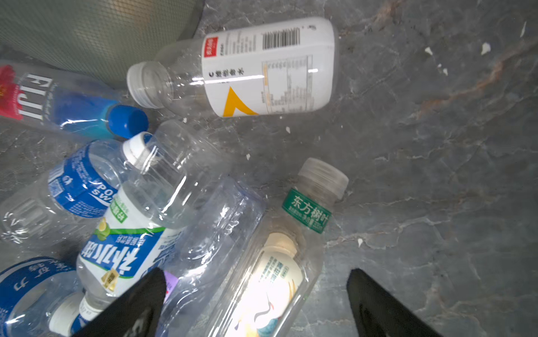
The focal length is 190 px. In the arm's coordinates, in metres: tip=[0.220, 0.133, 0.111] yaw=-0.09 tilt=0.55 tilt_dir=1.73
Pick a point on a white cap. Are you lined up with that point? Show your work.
White cap: at (133, 146)
Where the gripper would land: (270, 244)
Gap right in the picture: about -0.129 m
Gap up in the picture: about 0.075 m
Picture right, in the arm's axes = (cos(yaw), sin(yaw)) = (cos(-0.09), sin(-0.09)) = (0.996, -0.090)
Picture up, in the arm's axes = (-sin(yaw), cos(yaw)) = (0.090, 0.996)
Move = gap right * picture right + gap up * picture up = -0.129 * (0.996, -0.090) + 0.075 * (0.090, 0.996) = (-0.122, 0.086) m
Target = tip + move = (0.220, 0.133) + (-0.122, 0.086) = (0.098, 0.219) m
Length of the move = sqrt((-0.122)^2 + 0.086^2) = 0.149 m
Lined up (within 0.02 m)? 0.149 >= 0.02, so no
